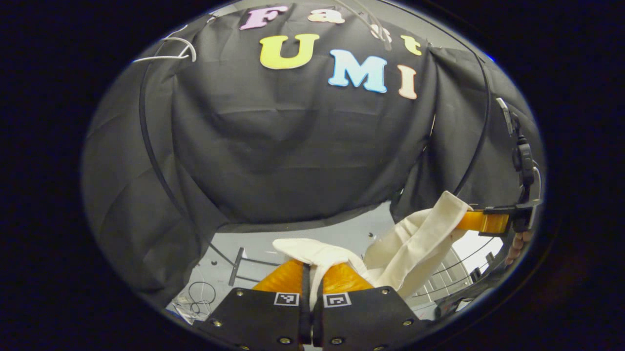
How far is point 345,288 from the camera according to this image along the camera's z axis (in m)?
0.078

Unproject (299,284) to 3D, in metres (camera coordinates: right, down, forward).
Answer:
(-0.009, 0.085, 0.085)

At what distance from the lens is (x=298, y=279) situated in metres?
0.093

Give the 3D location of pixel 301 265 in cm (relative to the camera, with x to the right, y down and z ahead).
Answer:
(-0.9, 8.5, 11.5)

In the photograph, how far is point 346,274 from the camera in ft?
0.318

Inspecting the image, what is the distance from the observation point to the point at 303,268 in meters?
0.110

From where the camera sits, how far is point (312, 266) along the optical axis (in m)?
0.111

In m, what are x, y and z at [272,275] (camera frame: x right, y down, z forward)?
(-0.030, 0.084, 0.094)

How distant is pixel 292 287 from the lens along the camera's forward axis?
8.0 centimetres

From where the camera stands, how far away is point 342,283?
0.085m

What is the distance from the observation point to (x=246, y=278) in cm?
62.4

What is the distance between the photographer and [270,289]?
0.076 meters
